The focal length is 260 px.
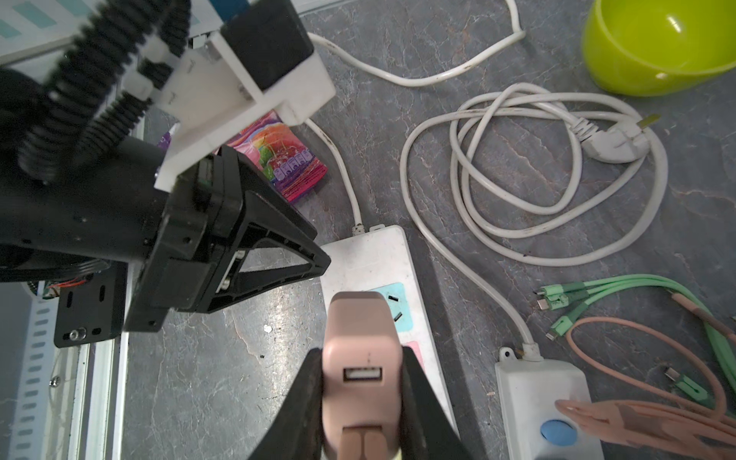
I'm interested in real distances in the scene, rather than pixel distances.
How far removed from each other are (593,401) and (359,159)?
10.69 inches

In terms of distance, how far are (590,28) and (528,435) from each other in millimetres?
297

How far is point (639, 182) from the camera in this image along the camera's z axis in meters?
0.23

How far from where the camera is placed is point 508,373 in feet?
0.61

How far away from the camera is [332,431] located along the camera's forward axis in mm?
80

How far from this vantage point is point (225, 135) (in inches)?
4.39

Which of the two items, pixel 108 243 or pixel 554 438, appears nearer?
pixel 108 243

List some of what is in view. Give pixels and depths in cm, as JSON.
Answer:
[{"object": "salmon pink plug", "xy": [361, 339], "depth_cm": 8.1}]

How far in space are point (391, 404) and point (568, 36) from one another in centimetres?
35.5

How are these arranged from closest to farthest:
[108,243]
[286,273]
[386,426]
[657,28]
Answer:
[386,426] → [108,243] → [286,273] → [657,28]

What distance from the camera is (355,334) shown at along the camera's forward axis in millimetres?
82

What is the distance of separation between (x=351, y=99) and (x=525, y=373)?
0.28 m

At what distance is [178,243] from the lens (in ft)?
0.35

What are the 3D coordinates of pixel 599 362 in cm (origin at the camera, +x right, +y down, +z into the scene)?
(18.7, 10.2, 20.2)

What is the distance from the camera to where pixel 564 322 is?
0.667 ft

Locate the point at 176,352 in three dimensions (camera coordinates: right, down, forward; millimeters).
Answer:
(-181, 118, 252)

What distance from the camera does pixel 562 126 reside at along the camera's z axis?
246 millimetres

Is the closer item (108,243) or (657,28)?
(108,243)
